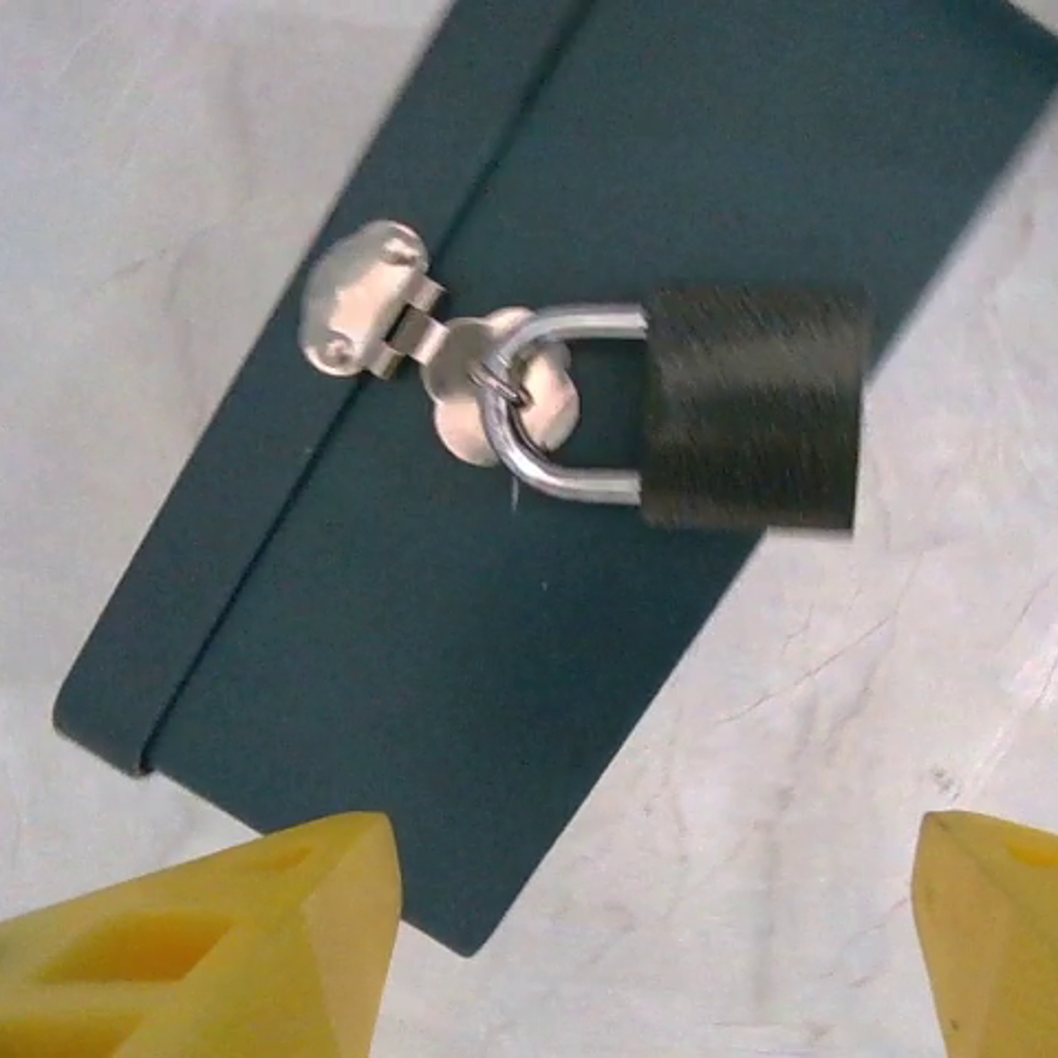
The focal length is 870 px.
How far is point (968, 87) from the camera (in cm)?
11.4
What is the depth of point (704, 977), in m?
0.268
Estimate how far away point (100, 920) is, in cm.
6.8
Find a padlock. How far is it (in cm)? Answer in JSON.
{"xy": [752, 417], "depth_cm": 10.7}
